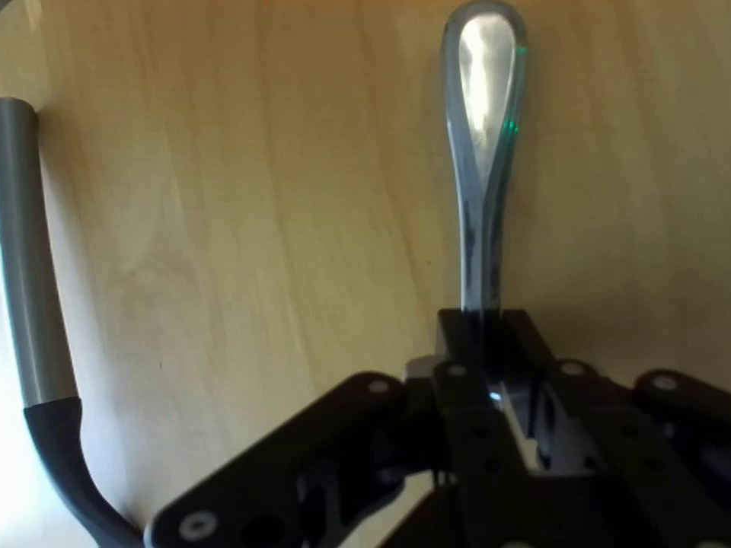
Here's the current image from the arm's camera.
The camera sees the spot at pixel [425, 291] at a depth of 19.2 cm.
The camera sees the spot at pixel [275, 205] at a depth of 22.6 cm.
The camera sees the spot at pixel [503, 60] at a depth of 16.1 cm.
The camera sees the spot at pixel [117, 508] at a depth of 27.8 cm.
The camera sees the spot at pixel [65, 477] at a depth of 25.7 cm.
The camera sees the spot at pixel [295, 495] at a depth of 9.1 cm.
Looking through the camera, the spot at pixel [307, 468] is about 9.5 cm away.
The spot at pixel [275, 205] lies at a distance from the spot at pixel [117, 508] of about 17.4 cm.
